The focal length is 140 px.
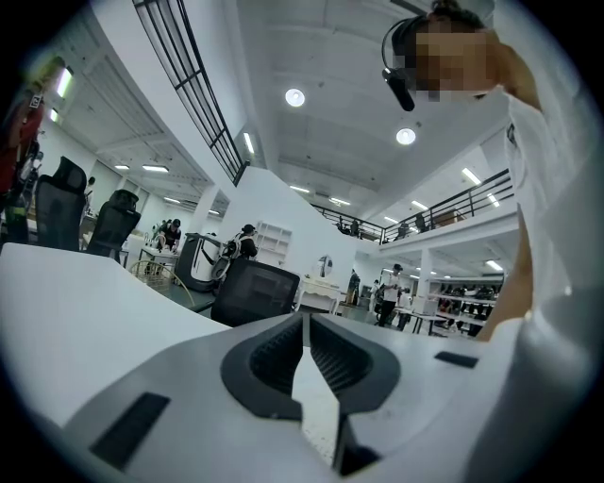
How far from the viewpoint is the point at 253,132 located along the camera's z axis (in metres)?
4.19

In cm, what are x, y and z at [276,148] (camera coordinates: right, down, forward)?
(-126.5, -436.1, 591.6)

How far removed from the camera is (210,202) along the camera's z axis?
3.06 metres

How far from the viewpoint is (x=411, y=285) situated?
20.981 ft

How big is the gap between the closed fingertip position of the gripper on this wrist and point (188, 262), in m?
3.10

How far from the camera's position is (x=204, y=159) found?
2.39m

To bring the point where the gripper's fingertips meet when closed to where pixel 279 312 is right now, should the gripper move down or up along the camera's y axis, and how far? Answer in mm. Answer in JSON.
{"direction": "down", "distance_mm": 387}

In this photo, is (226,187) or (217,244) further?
(226,187)

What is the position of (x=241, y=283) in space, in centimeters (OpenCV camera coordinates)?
(-42.0, 28.3, 88.3)

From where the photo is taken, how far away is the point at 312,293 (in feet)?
11.45

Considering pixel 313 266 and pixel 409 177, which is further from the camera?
pixel 409 177

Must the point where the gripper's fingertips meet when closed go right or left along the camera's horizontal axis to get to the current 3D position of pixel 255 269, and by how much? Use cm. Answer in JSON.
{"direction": "left", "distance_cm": 35.1}

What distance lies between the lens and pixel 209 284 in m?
2.50

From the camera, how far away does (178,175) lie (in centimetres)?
338.5

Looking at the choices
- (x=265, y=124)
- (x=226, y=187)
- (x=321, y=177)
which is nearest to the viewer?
(x=226, y=187)

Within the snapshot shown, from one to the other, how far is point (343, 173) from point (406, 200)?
11.196ft

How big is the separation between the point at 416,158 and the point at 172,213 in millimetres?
10721

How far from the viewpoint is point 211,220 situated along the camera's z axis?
19.091ft

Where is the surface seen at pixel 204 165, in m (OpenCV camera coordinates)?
(-2.131, -1.624, 2.460)

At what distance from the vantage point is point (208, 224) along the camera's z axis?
576.2 centimetres

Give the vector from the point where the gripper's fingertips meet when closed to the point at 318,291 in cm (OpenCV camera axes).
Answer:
(33.8, 115.8, 314.8)

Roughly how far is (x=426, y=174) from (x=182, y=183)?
794.7cm

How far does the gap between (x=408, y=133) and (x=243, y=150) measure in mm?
6635

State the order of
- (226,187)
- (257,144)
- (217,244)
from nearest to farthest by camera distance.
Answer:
1. (217,244)
2. (226,187)
3. (257,144)

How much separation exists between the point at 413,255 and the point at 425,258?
1.15 m

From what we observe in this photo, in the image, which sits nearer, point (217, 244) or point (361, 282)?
point (217, 244)

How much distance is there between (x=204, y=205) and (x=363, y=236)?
19.628 feet
